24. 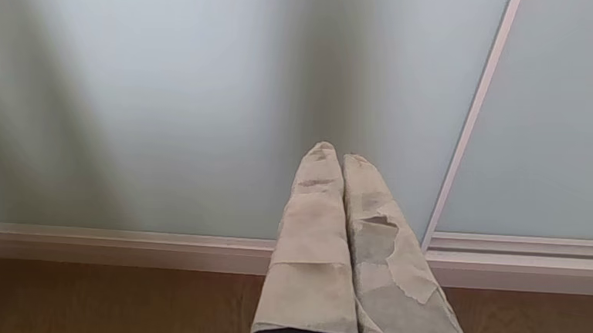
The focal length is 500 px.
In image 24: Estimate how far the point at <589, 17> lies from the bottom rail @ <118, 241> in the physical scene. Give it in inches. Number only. 28.4
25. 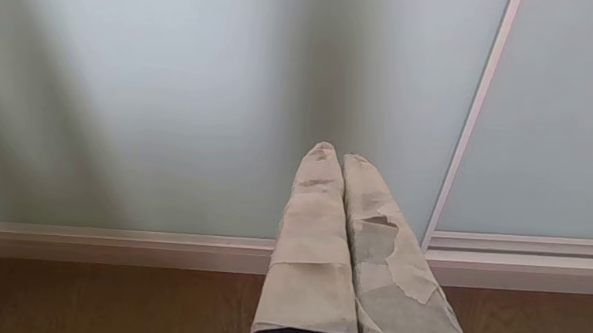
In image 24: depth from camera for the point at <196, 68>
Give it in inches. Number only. 22.9
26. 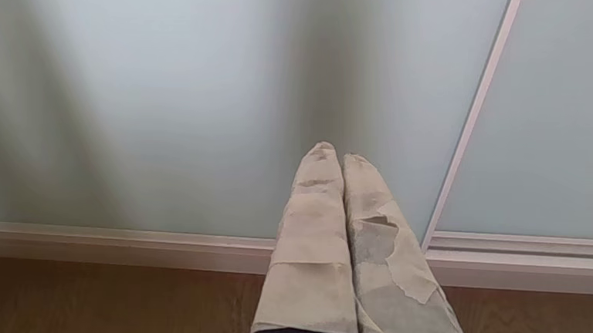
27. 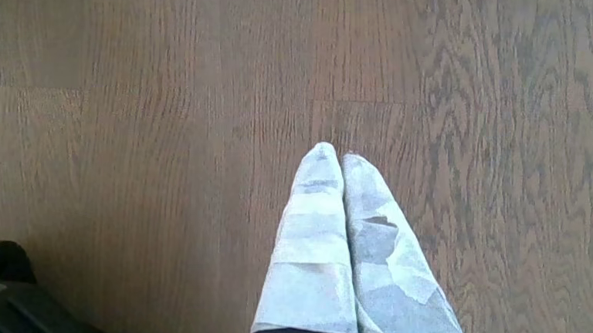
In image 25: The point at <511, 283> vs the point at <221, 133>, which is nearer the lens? point at <221, 133>
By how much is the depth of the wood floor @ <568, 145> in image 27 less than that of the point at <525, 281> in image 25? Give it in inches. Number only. 10.6
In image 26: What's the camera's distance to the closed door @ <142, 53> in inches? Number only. 22.5
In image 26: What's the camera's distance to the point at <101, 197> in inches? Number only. 29.8
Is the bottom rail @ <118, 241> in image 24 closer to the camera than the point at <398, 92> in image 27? no
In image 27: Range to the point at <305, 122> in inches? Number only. 21.6
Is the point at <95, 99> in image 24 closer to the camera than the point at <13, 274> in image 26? yes
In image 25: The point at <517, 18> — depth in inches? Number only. 20.3
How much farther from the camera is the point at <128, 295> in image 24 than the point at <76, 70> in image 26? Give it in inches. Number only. 8.7
